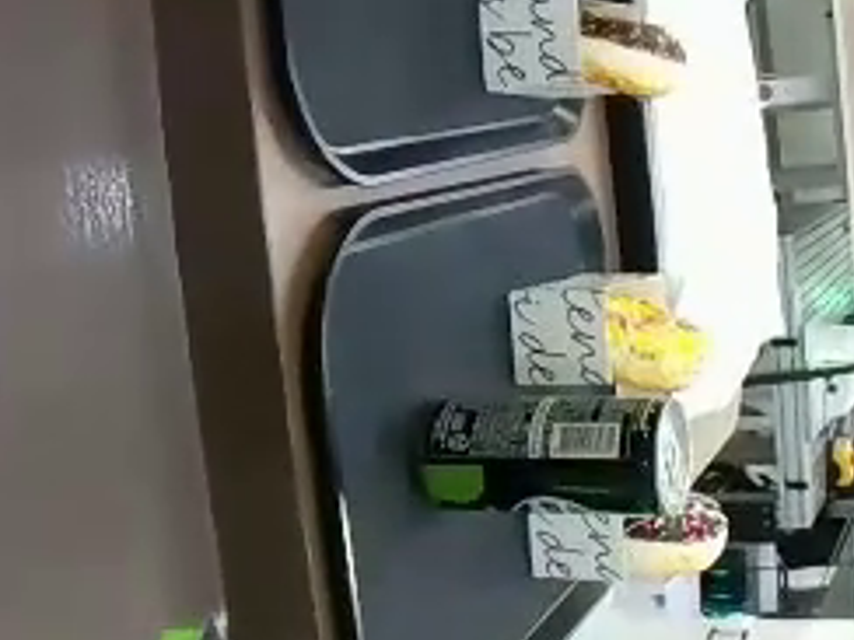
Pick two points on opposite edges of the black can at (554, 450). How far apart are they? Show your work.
Real size ≈ 4.4 cm
Opposite edges: (554, 396), (554, 498)
Size in the image = 498 - 396 = 102 px
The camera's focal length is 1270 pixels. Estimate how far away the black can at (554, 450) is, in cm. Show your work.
Distance from the camera = focal length * real size / size in the image = 1270 * 4.4 / 102 = 54.8 cm
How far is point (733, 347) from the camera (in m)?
0.982
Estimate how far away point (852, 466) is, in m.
2.713
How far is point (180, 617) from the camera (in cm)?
39.6
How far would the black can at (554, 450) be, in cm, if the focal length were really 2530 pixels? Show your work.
Distance from the camera = focal length * real size / size in the image = 2530 * 4.4 / 102 = 109.1 cm
